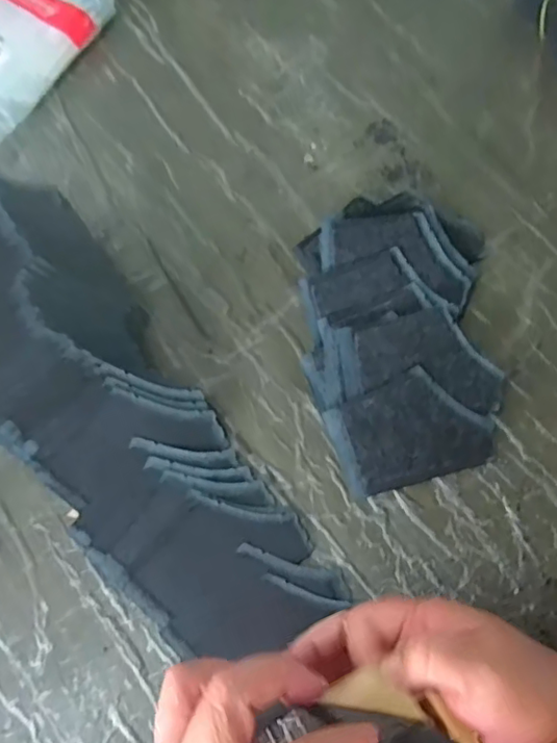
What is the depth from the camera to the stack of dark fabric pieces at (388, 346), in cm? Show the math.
Edge pixels: (362, 198), (408, 487)
Physical size parallel to the image plane ≈ 20.9 cm
Apparent size = √((408 - 362)² + (487 - 198)²) = 293 px
Focal length ≈ 600 px
Distance = focal length × physical size / apparent size = 600 × 20.9 / 293 = 42.8 cm
